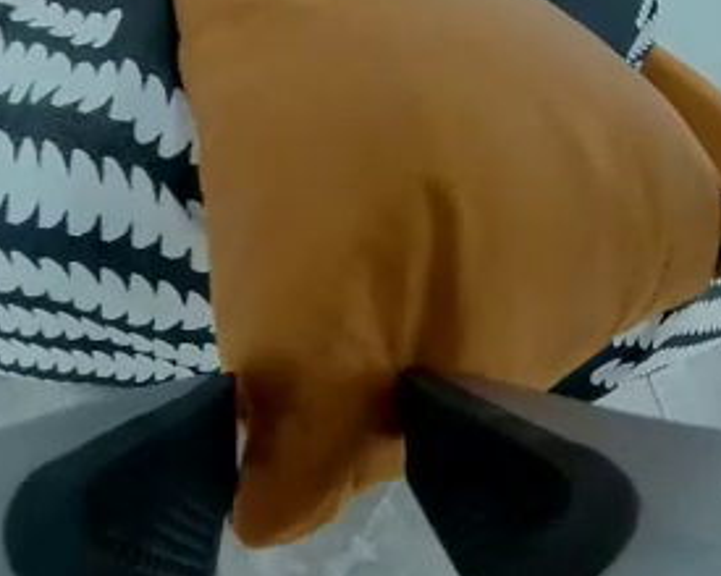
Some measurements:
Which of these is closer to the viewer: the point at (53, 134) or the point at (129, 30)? The point at (53, 134).
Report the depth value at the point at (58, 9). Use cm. 17.7 cm.
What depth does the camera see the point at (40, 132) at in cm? 15.1 cm.
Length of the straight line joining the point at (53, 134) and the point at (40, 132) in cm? 0.8 cm.
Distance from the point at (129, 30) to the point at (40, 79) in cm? 7.3 cm.
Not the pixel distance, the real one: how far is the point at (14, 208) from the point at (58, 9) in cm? 15.0 cm.
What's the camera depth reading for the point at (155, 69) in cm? 18.1 cm.
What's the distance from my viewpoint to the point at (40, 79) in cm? 15.3 cm.
